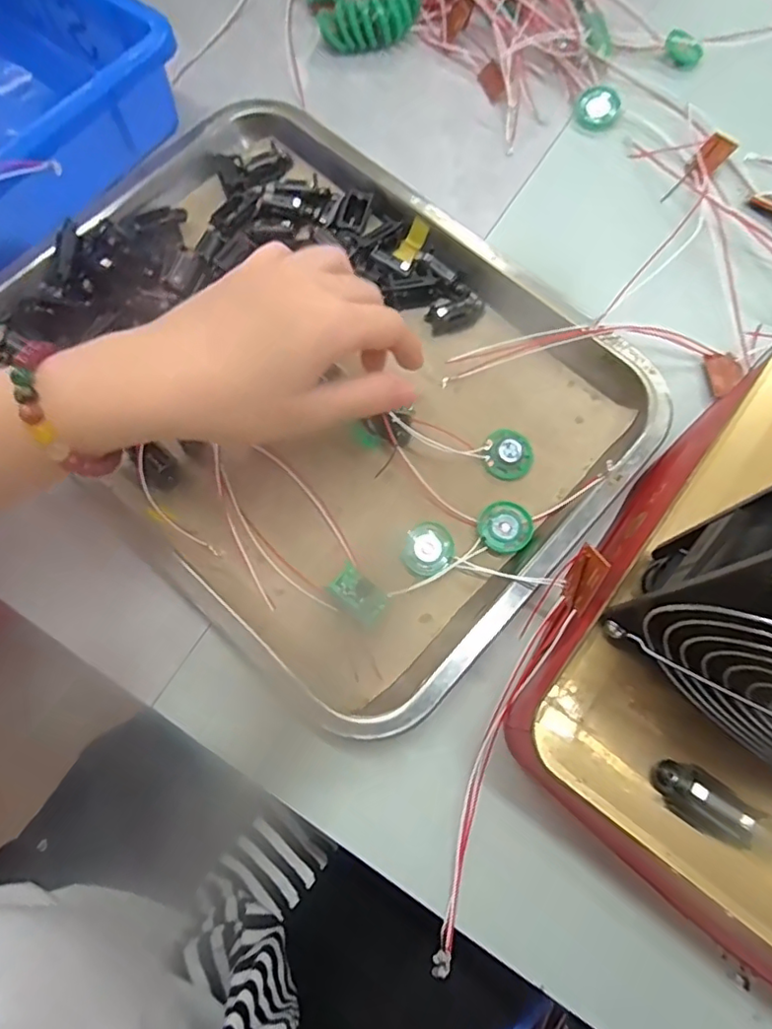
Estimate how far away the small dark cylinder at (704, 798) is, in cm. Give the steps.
Endpoints: (652, 767), (754, 839)
Physical size ≈ 4.6 cm
Size in the image = √((754 - 652)² + (839 - 767)²) = 125 px
Focal length ≈ 570 px
Depth = focal length × physical size / size in the image = 570 × 4.6 / 125 = 21.0 cm
